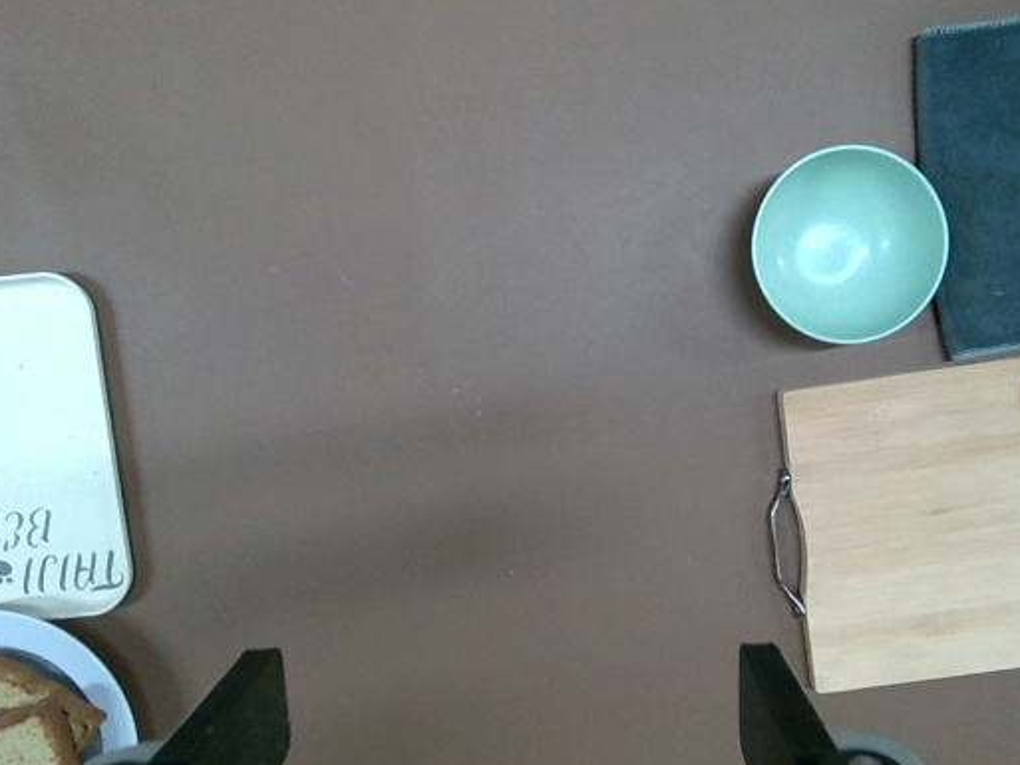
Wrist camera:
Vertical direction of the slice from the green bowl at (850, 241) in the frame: down
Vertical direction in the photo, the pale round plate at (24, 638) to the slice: down.
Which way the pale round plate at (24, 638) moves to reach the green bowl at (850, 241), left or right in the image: right.
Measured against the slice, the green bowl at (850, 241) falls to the right in the image.
